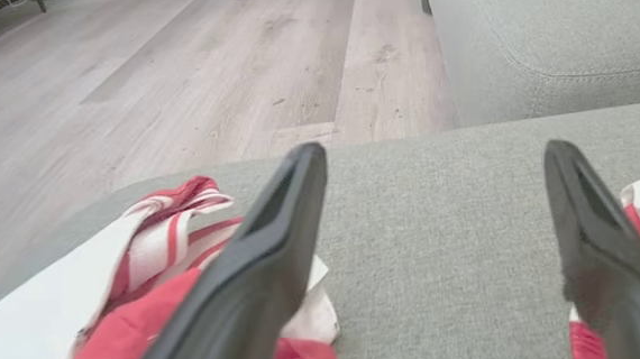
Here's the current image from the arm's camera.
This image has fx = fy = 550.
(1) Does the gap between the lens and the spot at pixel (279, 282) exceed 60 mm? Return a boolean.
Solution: True
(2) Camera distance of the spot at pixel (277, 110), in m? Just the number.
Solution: 1.349
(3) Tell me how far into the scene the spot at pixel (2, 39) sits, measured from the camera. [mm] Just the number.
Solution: 2447
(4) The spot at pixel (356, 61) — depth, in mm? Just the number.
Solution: 1514
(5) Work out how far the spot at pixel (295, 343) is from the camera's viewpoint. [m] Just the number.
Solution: 0.198
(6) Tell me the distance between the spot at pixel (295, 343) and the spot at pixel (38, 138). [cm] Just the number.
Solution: 147.7
